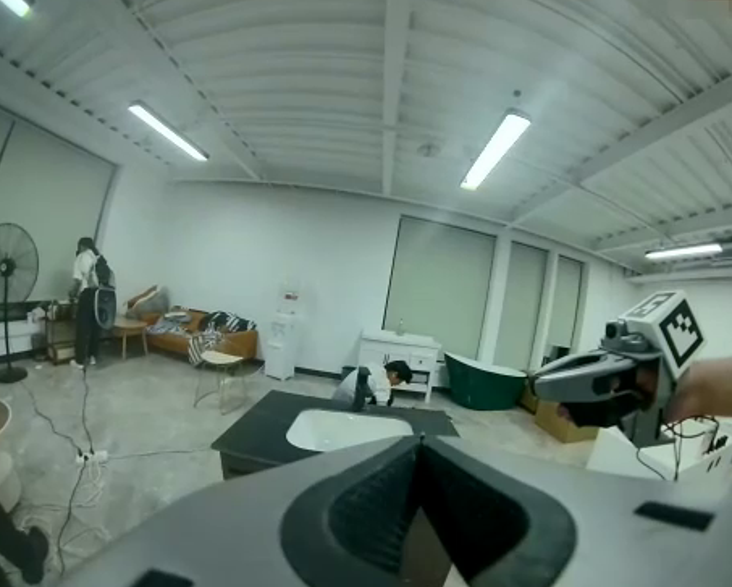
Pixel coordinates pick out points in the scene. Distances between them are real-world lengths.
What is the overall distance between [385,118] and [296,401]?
2105mm

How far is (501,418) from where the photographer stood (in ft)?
8.221

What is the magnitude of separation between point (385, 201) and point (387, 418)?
10.658 ft

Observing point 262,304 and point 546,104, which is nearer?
point 546,104

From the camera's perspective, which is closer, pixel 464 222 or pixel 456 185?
pixel 456 185

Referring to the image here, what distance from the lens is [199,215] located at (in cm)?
367.2

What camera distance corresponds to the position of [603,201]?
1736 millimetres

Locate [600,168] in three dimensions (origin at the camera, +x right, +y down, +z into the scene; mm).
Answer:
(1965, -1166, 1395)

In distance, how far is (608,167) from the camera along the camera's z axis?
4.265 feet

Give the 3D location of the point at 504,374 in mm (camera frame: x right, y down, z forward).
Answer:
(1797, 1068, 2731)

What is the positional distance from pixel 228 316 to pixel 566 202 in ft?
15.874

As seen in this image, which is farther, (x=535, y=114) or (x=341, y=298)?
(x=341, y=298)

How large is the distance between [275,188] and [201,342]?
242.1 cm

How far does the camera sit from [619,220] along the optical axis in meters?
2.169

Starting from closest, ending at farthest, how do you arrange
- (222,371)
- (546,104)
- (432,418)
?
1. (432,418)
2. (546,104)
3. (222,371)

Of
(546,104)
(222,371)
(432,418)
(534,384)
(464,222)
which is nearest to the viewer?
(534,384)

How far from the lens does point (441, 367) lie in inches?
130.96

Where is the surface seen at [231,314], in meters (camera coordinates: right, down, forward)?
(-1.961, 0.282, 3.450)

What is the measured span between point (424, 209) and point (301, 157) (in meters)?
1.877

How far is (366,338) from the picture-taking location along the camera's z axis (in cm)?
298.7

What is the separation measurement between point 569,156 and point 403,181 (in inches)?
81.69

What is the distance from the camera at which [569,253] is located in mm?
3237

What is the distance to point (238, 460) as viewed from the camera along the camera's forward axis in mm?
592
